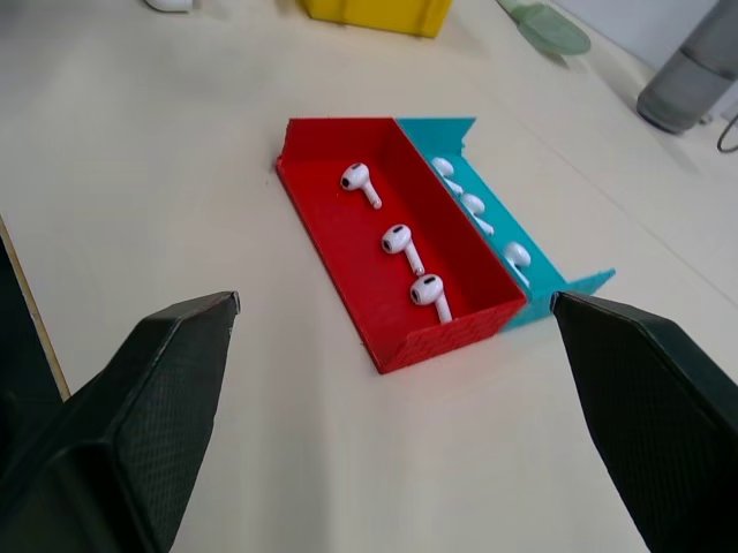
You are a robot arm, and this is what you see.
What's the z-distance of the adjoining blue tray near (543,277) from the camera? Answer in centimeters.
31.7 centimeters.
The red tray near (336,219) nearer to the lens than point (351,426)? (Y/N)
N
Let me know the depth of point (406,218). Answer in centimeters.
Roughly 31.4 centimeters from the viewpoint.
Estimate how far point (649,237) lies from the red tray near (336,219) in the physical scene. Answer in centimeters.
approx 30.3 centimeters
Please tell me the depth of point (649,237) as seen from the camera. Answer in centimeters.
It's 41.0 centimeters away.
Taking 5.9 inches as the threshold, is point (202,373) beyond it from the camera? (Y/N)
N
